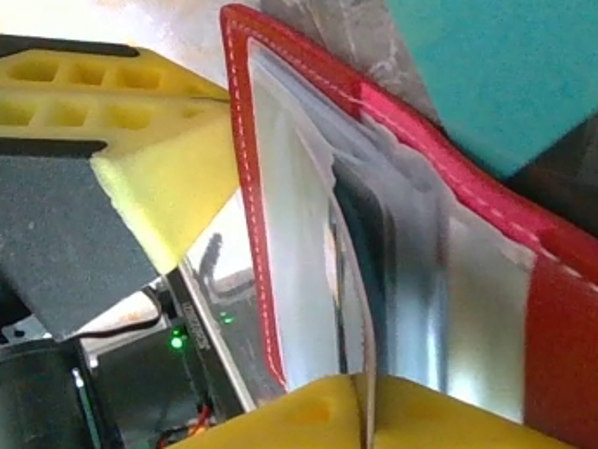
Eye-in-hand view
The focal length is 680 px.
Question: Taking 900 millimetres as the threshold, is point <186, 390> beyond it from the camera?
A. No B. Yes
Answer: A

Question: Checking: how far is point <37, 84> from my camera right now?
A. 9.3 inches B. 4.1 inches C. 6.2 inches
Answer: C

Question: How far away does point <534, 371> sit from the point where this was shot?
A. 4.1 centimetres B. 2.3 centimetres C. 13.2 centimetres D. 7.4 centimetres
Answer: D

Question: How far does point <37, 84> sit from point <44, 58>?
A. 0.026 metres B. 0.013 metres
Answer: B

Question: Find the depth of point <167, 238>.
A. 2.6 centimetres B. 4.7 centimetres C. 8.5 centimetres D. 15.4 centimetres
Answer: D

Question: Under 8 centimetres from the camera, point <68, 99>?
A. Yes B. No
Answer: B

